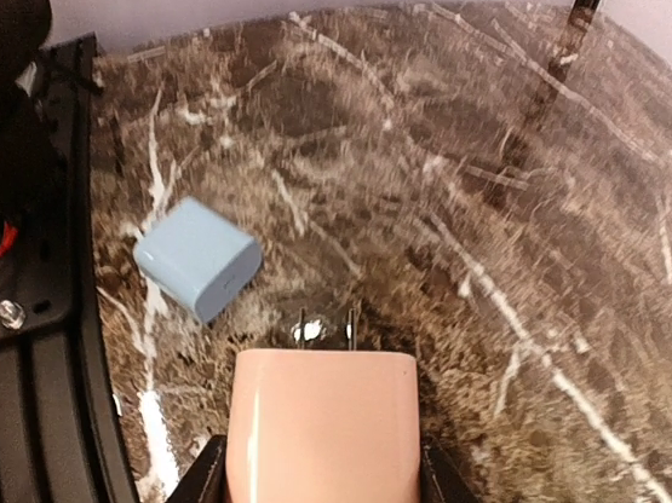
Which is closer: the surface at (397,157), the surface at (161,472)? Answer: The surface at (161,472)
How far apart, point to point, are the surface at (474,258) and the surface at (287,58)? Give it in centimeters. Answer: Roughly 21.3 cm
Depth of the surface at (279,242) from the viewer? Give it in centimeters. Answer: Roughly 20.7 cm
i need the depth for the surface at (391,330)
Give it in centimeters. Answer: Roughly 18.6 cm
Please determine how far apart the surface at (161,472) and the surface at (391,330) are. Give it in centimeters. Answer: Roughly 11.8 cm
